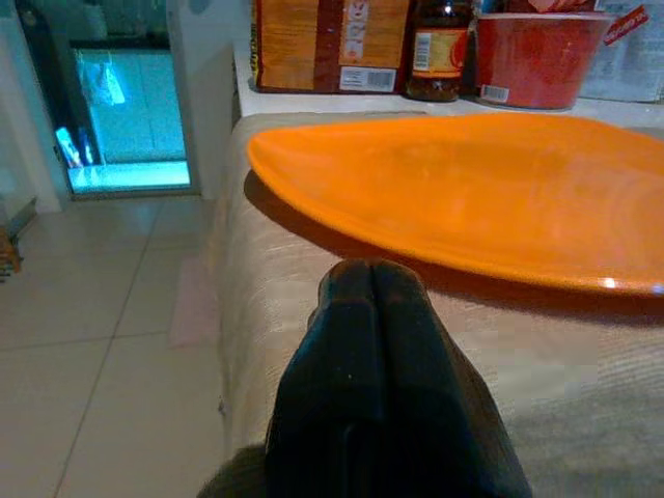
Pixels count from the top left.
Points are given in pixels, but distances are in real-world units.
**Give an estimate of the distance between the point at (451, 105) and the point at (407, 354).**
About 446 millimeters.

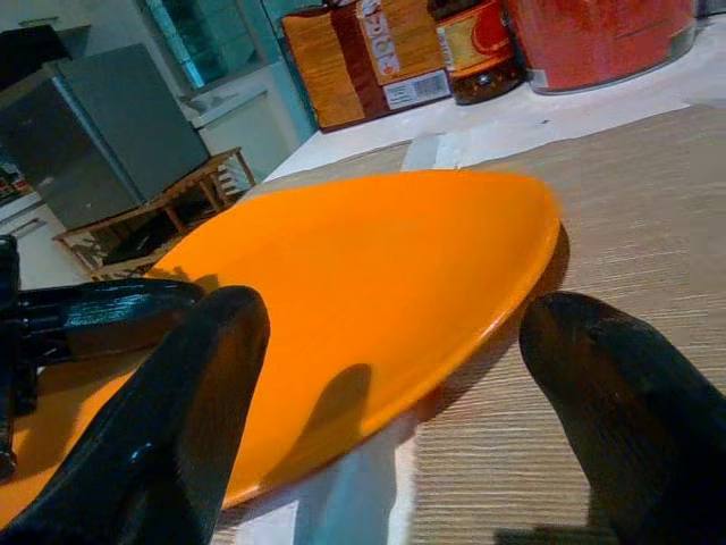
**Give an estimate of the distance between the point at (581, 368) and the point at (705, 225).**
About 107 millimeters.

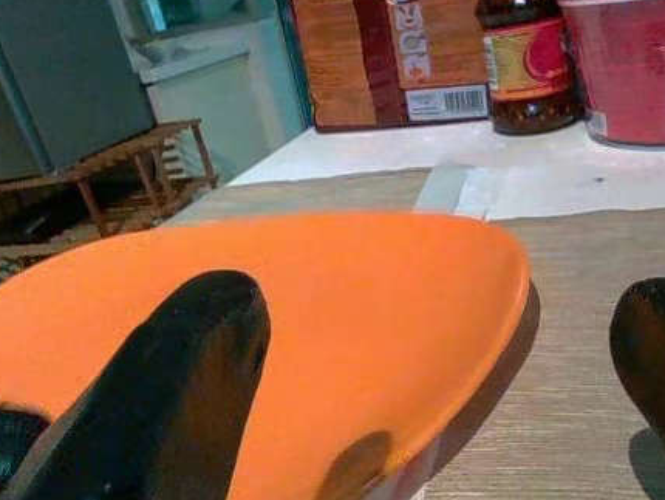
**Give an estimate of the distance between the point at (599, 143) and the point at (546, 133).**
About 48 millimeters.

